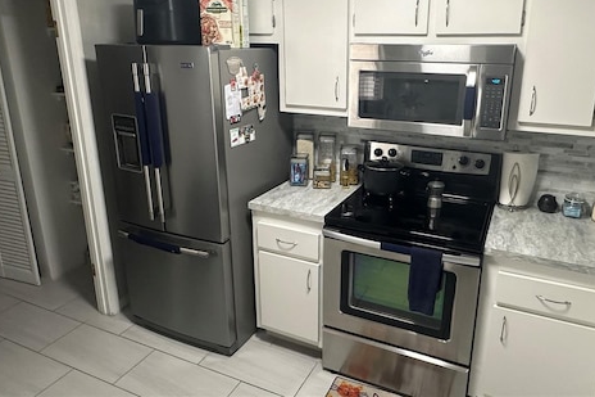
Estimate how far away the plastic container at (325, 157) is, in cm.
258.0
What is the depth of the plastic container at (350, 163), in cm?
246.1
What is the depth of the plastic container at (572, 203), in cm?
202.1
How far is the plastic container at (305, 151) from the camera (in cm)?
255.3
